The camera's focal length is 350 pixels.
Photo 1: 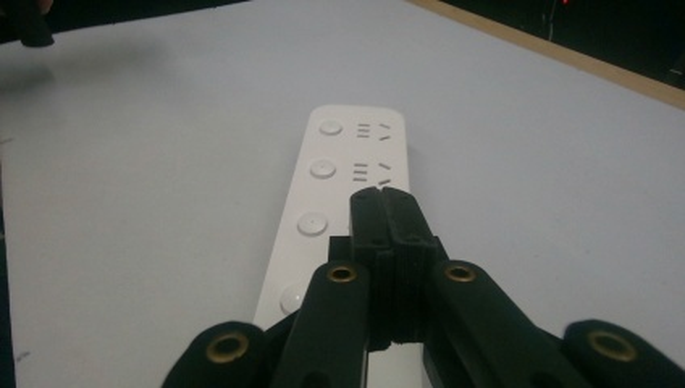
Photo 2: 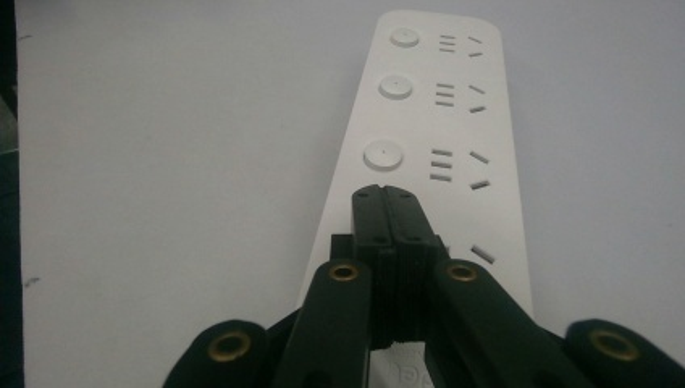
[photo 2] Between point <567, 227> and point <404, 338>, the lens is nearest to point <404, 338>.
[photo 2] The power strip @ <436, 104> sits 6.1 inches from the camera.
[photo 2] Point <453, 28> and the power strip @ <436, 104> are 2.7 inches apart.
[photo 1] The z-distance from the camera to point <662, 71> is 58.7 inches.
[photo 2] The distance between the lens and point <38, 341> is 4.8 inches.
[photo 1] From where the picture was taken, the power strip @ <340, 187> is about 7.9 inches away.
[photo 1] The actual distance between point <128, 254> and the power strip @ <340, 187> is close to 5.0 inches.
